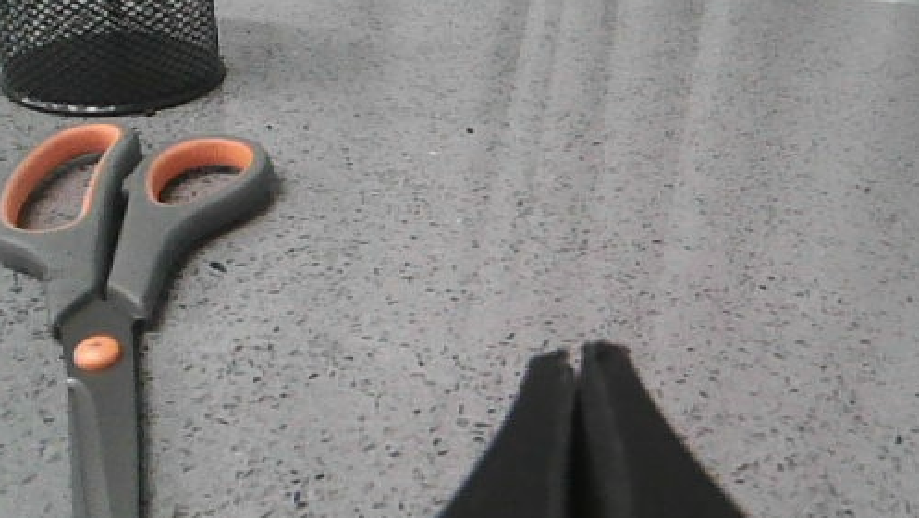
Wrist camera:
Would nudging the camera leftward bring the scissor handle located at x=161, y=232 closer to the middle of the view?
Yes.
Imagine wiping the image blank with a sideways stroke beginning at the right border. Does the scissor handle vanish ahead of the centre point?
No.
